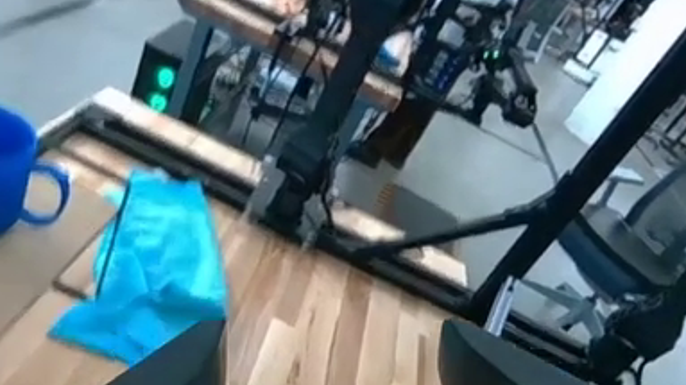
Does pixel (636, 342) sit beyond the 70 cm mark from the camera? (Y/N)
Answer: Y.
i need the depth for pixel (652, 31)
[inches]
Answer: 201.9
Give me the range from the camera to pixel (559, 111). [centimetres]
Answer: 567.7
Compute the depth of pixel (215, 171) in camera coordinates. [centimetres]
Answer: 100.1
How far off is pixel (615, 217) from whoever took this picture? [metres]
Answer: 2.967
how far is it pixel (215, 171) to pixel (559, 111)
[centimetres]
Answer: 522.2
